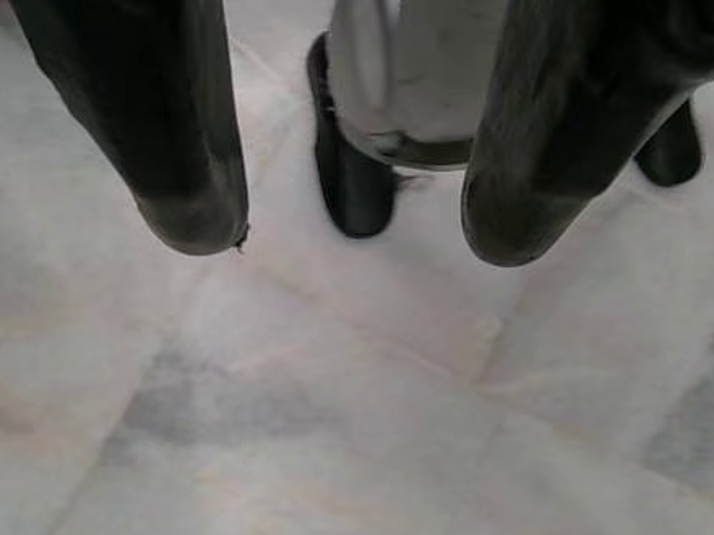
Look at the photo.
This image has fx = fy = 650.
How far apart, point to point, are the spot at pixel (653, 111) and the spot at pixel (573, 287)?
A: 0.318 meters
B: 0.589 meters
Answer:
B
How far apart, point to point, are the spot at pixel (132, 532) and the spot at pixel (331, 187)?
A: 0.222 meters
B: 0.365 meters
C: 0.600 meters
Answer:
B
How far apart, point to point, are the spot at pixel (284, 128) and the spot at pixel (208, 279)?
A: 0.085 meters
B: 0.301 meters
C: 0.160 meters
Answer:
C
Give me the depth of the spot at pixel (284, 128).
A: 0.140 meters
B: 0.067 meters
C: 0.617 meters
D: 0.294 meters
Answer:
C
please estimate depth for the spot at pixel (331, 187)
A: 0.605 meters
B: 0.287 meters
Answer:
A
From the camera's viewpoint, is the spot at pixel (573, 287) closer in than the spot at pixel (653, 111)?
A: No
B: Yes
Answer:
A
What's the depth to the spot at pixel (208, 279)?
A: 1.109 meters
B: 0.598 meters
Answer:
B
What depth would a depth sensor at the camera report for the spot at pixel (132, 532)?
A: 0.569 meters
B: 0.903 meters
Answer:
A
